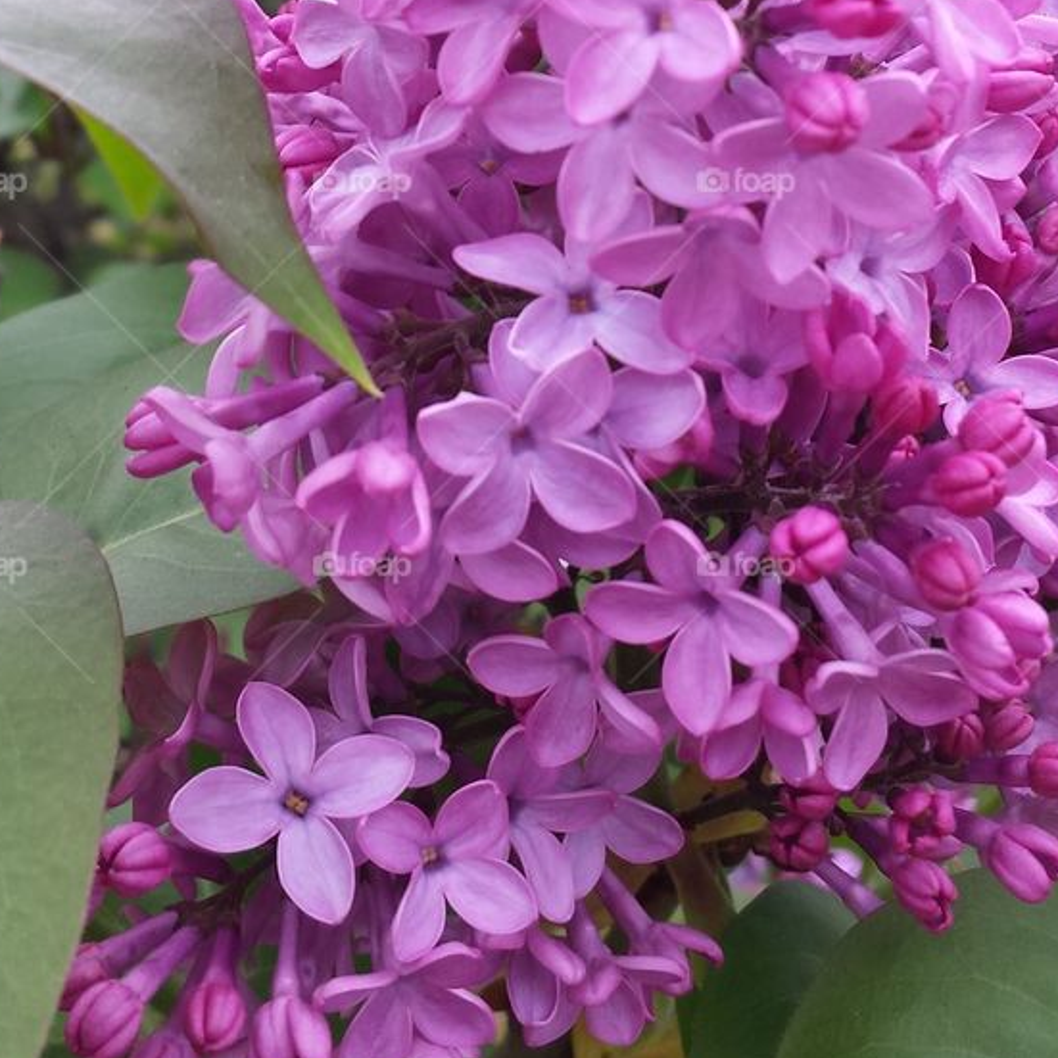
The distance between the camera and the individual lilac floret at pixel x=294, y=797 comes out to 26 centimeters.
